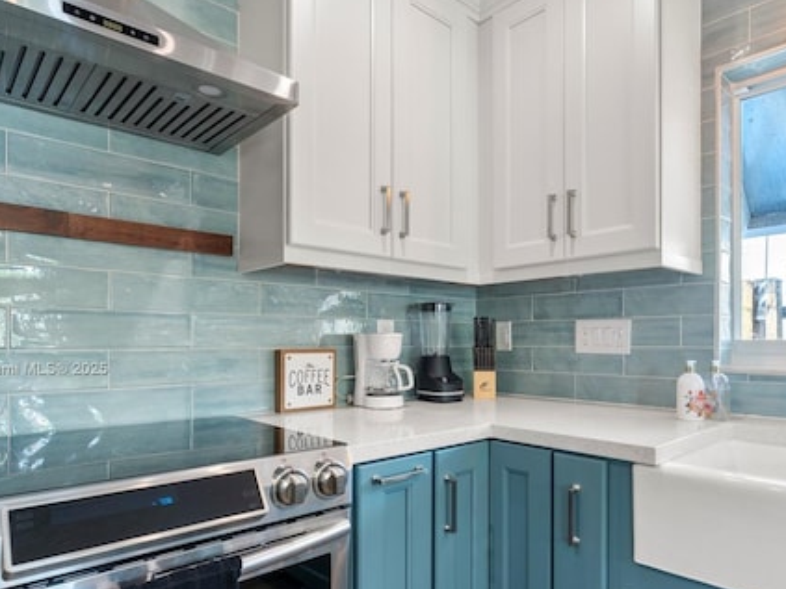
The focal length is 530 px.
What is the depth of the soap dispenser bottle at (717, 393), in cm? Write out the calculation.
Endpoints: (717, 360), (720, 419)
Actual span ~ 18.4 cm
Span in the image = sqrt((720 - 717)**2 + (419 - 360)**2) = 59 px
Depth = focal length * actual span / span in the image = 530 * 18.4 / 59 = 165.3 cm
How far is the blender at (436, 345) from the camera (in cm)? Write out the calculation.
Endpoints: (437, 301), (440, 402)
Actual span ~ 39.5 cm
Span in the image = sqrt((440 - 437)**2 + (402 - 301)**2) = 101 px
Depth = focal length * actual span / span in the image = 530 * 39.5 / 101 = 207.3 cm
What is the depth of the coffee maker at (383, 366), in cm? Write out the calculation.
Endpoints: (383, 332), (383, 409)
Actual span ~ 26.5 cm
Span in the image = 409 - 332 = 77 px
Depth = focal length * actual span / span in the image = 530 * 26.5 / 77 = 182.4 cm
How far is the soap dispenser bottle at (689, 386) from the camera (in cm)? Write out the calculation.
Endpoints: (692, 360), (691, 420)
Actual span ~ 18.6 cm
Span in the image = sqrt((692 - 691)**2 + (420 - 360)**2) = 60 px
Depth = focal length * actual span / span in the image = 530 * 18.6 / 60 = 164.3 cm
